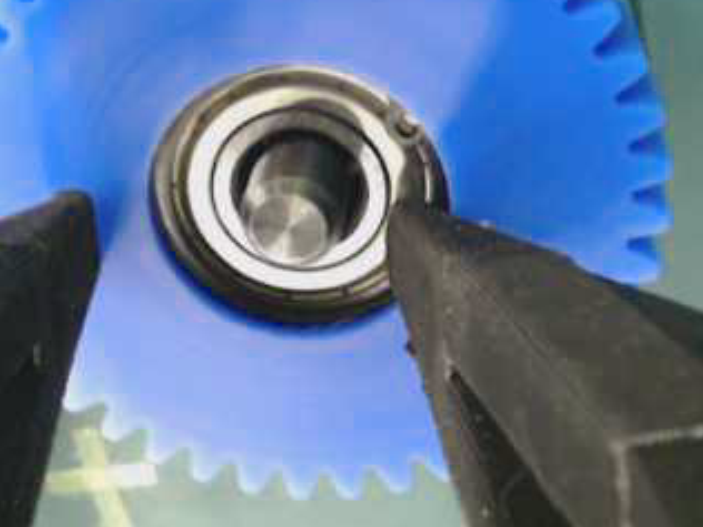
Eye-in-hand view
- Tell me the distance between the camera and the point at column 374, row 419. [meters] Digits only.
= 0.178
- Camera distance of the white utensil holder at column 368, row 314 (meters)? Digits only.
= No white utensil holder visible
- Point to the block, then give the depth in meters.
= Not in the image
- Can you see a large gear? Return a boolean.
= True
